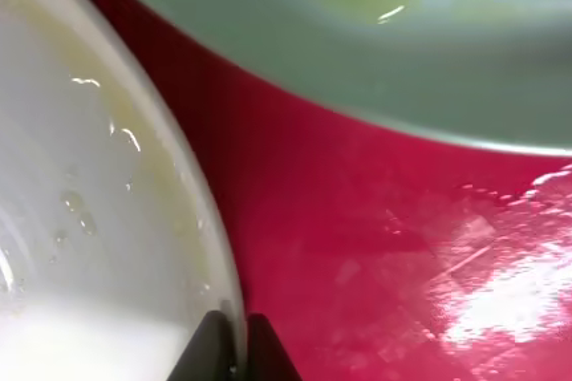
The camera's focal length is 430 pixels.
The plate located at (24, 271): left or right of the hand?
Looks like left.
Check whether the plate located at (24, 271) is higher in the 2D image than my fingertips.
Yes.
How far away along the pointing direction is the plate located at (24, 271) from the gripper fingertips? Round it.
It's 1 cm.
